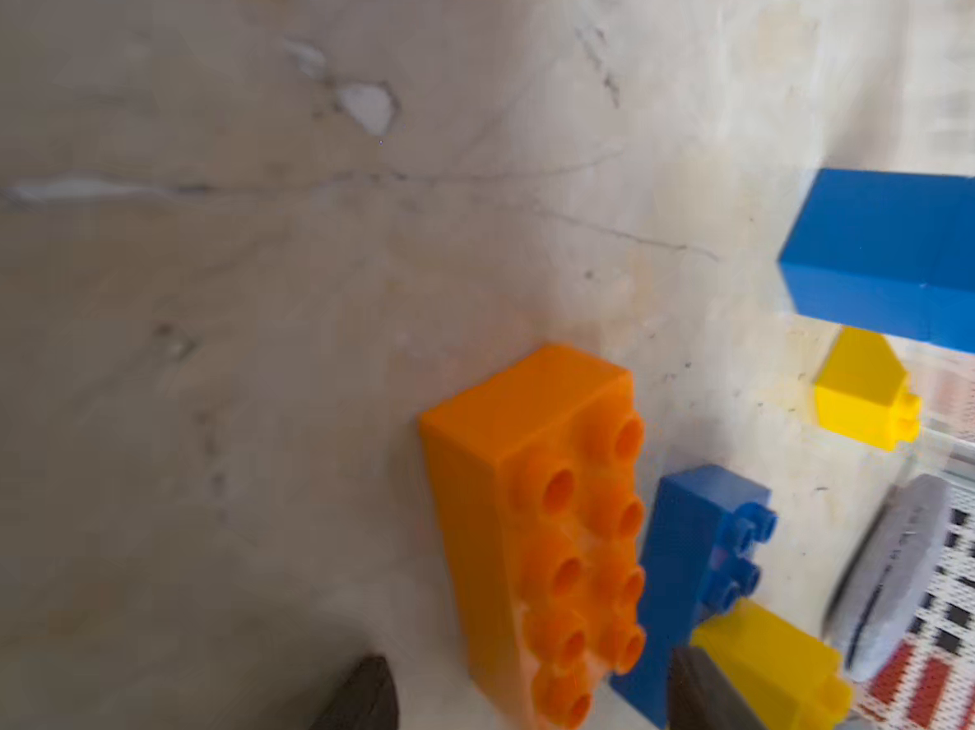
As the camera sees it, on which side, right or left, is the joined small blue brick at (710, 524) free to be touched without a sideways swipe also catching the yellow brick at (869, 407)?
left
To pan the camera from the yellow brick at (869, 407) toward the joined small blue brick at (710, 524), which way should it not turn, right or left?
right
